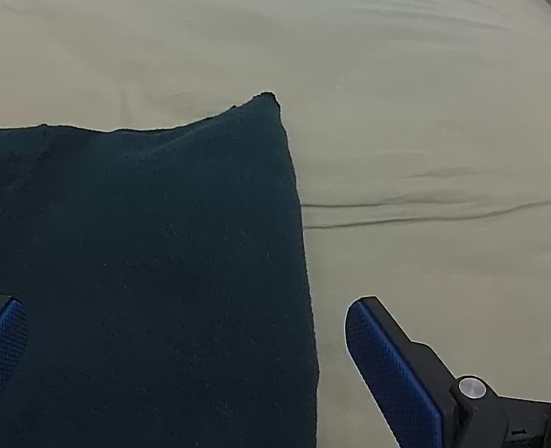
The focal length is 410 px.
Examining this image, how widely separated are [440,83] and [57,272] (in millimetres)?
477

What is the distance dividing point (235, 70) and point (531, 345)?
387 millimetres

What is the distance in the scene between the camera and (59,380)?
177 mm

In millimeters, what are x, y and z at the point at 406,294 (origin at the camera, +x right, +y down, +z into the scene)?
(93, 49, 278)

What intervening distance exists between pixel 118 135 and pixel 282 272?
0.165 meters

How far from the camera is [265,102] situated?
358 millimetres

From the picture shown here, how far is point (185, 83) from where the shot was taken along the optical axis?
394 millimetres

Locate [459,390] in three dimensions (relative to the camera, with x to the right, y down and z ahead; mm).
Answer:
(41, 36, 79)

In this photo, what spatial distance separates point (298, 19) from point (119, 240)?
0.443 m

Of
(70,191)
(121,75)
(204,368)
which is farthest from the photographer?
(121,75)

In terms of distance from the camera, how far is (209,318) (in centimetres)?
20.8

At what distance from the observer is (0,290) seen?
0.200m

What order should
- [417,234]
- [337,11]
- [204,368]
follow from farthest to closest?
[337,11] > [417,234] > [204,368]

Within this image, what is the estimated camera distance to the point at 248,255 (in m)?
0.235

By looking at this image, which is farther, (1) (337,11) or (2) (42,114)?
(1) (337,11)

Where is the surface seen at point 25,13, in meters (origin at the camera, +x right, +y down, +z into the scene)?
(-0.355, -0.308, 0.467)

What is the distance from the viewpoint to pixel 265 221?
25.4cm

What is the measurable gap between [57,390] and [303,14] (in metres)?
0.555

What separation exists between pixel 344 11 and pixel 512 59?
30.6 cm

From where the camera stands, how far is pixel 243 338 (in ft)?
0.674

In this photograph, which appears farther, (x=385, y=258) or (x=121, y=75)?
(x=121, y=75)

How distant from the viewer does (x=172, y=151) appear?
283 mm
